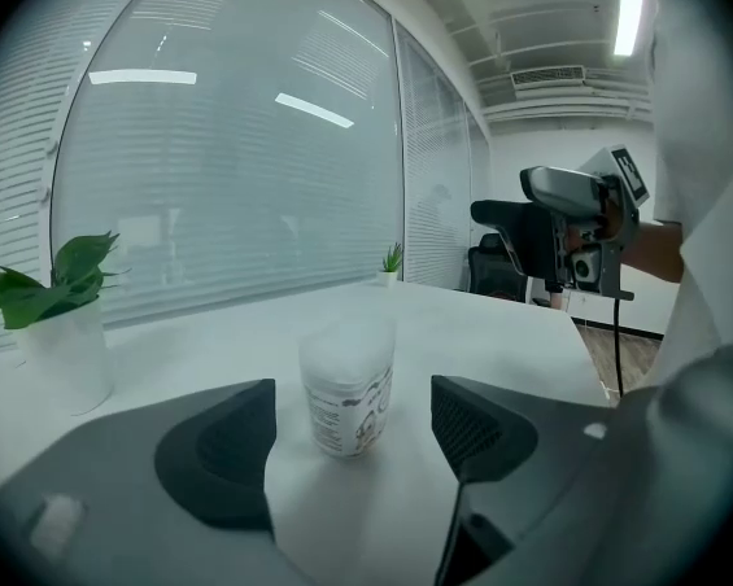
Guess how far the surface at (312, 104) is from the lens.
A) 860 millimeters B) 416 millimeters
B
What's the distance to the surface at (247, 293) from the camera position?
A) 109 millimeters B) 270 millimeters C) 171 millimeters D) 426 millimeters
D
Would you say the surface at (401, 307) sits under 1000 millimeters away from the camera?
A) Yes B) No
A
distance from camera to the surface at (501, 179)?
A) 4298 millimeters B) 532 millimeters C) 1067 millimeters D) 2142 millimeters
D
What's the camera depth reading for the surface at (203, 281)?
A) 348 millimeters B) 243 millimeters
A
